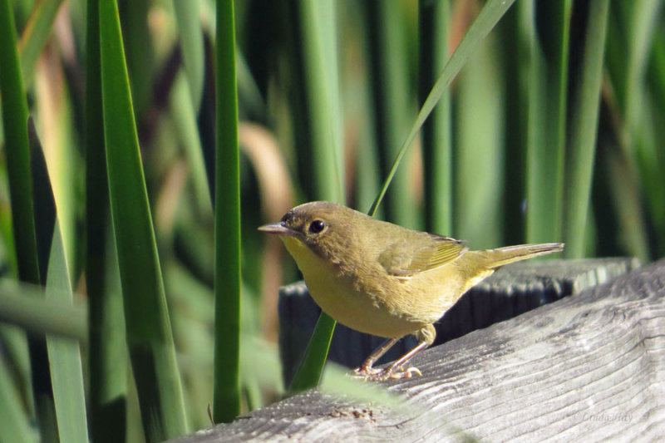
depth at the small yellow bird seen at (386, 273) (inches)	18.6
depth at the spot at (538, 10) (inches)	18.6
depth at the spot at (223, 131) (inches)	13.6
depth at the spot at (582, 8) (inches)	19.0
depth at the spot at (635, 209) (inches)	22.2
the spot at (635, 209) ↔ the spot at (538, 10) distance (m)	0.135
